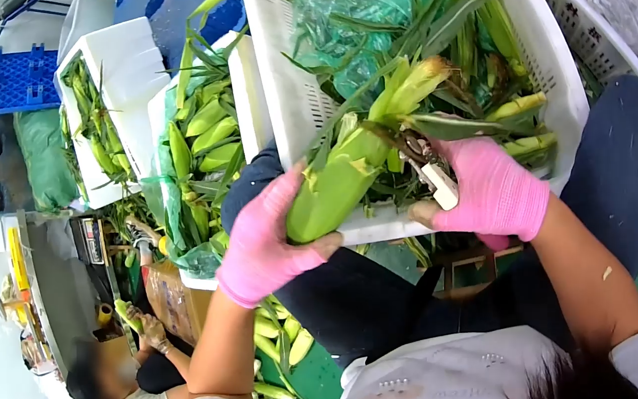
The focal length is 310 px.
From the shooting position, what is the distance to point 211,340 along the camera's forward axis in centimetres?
32.1

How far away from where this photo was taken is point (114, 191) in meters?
1.16

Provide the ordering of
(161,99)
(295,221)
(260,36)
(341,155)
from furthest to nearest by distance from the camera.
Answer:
1. (161,99)
2. (260,36)
3. (295,221)
4. (341,155)

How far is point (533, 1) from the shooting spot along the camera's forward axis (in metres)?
0.26

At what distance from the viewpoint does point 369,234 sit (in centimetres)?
44.5

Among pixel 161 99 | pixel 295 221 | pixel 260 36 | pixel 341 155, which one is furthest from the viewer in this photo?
pixel 161 99

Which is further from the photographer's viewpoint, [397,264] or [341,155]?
[397,264]

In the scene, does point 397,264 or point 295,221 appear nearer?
point 295,221

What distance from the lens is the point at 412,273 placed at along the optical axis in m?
0.80

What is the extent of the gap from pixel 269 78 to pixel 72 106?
110.9cm

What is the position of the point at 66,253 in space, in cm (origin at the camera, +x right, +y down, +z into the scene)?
(-198.9, 50.1, 179.7)

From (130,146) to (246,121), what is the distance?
1.993 ft

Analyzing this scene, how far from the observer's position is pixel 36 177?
125.8cm

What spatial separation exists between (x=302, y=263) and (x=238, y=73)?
48.7 cm

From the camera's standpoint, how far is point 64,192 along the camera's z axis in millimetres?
1386

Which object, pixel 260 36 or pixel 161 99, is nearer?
pixel 260 36

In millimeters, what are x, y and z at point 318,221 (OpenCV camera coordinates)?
(0, 21, 284)

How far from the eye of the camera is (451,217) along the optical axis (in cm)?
23.3

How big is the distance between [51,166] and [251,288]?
1844mm

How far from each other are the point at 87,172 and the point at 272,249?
1.38 meters

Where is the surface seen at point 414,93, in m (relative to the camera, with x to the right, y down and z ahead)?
(0.073, -0.077, 0.212)

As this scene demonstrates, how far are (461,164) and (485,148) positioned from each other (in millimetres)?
26

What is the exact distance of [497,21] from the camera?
0.38 metres
